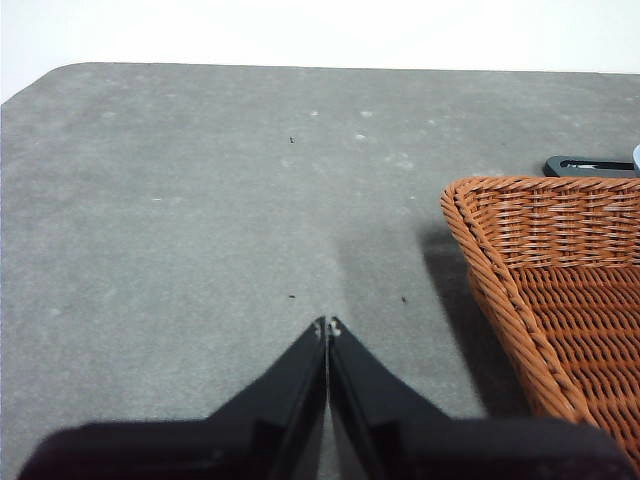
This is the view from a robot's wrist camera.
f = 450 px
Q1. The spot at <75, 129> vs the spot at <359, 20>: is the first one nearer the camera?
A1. Yes

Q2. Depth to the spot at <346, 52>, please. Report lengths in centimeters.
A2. 72.1cm

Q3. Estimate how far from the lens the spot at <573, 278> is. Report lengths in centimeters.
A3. 30.4cm

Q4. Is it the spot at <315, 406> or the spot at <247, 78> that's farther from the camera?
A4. The spot at <247, 78>

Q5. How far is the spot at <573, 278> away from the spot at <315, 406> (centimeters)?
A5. 26.0cm

